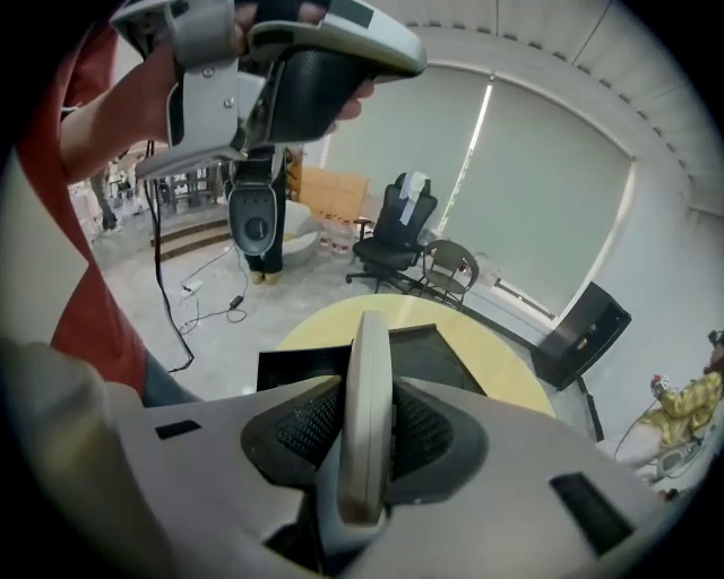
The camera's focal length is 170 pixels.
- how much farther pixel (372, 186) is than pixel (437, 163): 0.5m
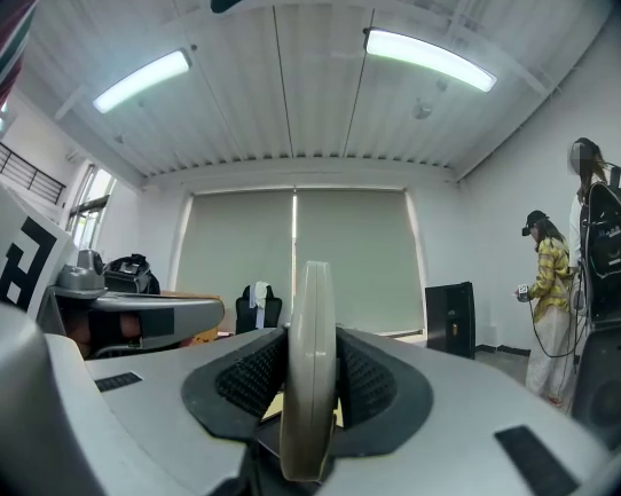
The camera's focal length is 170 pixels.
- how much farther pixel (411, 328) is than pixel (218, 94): 0.9m
